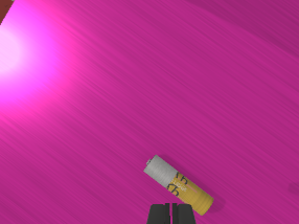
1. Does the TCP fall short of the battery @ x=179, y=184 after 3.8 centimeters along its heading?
Yes.
